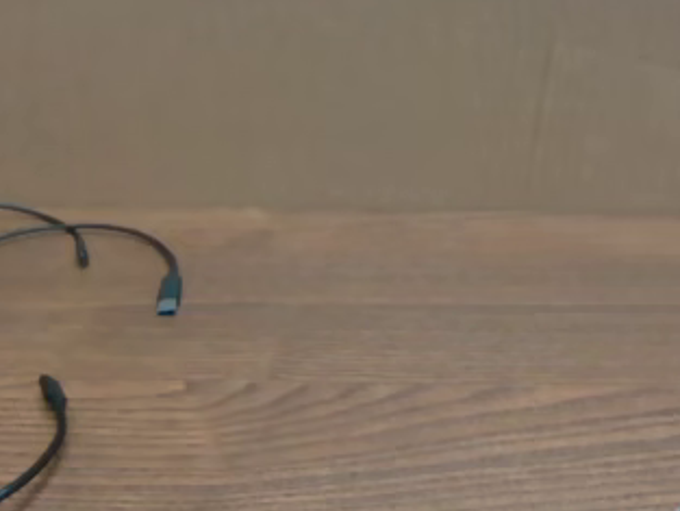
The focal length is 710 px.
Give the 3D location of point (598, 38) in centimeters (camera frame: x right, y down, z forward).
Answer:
(20.1, -16.8, 56.3)

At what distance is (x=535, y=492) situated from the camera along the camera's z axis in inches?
12.88

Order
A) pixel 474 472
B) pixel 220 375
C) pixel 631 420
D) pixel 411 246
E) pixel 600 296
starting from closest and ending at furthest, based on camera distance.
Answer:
1. pixel 474 472
2. pixel 631 420
3. pixel 220 375
4. pixel 600 296
5. pixel 411 246

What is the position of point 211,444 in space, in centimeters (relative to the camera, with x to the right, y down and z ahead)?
(-6.5, 9.6, 35.2)

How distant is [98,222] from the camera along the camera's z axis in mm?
593

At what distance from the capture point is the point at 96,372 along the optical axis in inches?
15.90

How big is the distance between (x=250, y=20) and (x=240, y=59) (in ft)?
0.10

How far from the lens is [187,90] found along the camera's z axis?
1.898ft

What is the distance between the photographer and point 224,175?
60.9 centimetres

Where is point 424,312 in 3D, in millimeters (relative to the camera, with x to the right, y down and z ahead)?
(56, 38, 473)

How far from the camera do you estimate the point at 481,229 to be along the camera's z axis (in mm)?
590

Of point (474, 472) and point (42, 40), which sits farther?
point (42, 40)

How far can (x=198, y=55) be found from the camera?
22.33 inches

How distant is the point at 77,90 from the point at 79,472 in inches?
13.92

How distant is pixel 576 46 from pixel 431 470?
0.38 metres

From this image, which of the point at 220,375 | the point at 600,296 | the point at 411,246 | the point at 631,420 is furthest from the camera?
the point at 411,246

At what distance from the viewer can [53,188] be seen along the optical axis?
61.5 centimetres

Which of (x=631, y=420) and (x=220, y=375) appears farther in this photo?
(x=220, y=375)

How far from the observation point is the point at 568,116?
588mm

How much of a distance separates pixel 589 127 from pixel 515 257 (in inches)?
5.37

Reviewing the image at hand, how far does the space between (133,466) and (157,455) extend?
1.3cm

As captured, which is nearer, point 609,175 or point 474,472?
point 474,472

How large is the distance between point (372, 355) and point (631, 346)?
16.3 centimetres
